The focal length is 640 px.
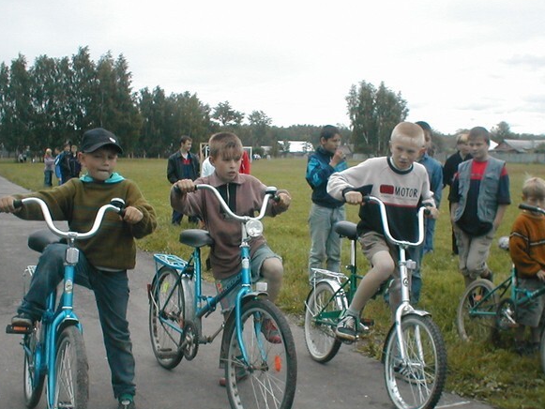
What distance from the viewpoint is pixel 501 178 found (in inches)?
262

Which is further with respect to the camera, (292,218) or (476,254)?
(292,218)

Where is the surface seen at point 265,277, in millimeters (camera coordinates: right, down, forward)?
(-48, 536, 4686)

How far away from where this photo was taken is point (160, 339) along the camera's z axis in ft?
18.6

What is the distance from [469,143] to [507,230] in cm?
966

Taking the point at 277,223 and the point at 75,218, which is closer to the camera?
the point at 75,218

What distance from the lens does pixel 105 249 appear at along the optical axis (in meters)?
4.35

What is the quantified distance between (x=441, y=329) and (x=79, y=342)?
166 inches

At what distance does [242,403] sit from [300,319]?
9.10ft

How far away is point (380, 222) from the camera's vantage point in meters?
5.14

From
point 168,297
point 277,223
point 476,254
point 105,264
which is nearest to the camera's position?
point 105,264

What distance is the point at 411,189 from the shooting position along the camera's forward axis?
17.2 feet

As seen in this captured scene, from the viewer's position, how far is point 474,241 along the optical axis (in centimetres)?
672

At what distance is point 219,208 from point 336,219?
3.20 m

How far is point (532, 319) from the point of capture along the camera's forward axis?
5553mm

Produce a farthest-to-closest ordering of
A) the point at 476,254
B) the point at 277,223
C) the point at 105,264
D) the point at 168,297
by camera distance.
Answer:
the point at 277,223 → the point at 476,254 → the point at 168,297 → the point at 105,264

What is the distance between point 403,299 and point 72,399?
2.37 m

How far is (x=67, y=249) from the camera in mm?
3868

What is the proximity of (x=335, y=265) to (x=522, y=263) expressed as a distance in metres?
2.84

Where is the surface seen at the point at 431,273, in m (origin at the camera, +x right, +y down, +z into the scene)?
(2.37, 1.02, 9.41)

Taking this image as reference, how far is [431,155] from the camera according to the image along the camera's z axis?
8.93m

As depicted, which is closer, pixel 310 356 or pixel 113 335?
pixel 113 335

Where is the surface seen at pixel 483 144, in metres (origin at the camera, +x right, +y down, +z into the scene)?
(2.24, -0.63, 6.76)
